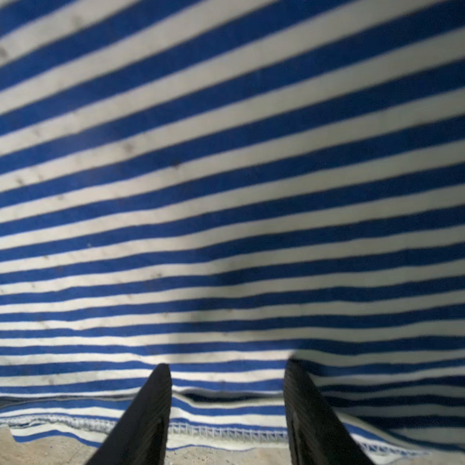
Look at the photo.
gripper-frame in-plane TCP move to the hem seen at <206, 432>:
Left by 0.8 cm, down by 4.3 cm.
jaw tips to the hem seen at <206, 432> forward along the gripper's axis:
0.5 cm.
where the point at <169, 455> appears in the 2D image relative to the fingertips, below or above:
Below.
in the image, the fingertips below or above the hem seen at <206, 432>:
Above.
